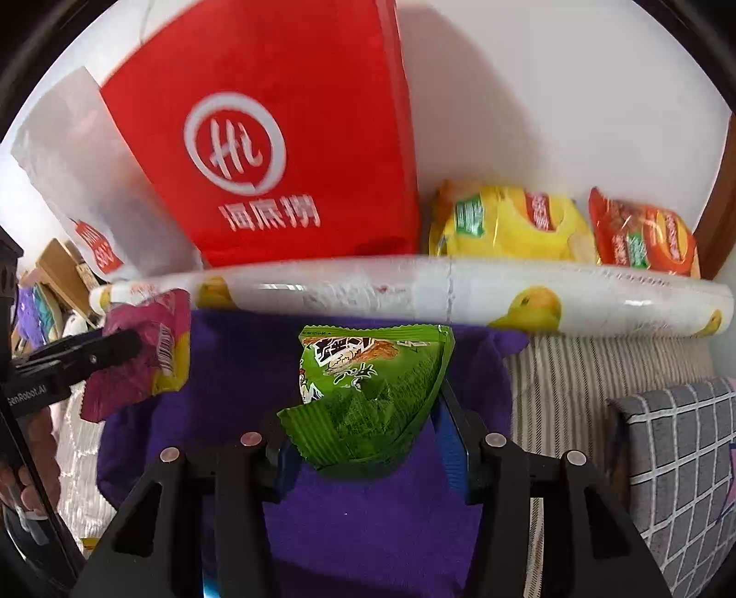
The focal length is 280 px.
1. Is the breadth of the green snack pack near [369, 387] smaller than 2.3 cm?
No.
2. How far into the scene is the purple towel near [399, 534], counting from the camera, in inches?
The camera sees the purple towel near [399, 534] at a depth of 5.5 in.
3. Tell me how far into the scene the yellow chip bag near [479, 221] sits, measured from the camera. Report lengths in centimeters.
The yellow chip bag near [479, 221] sits 22.1 cm from the camera.
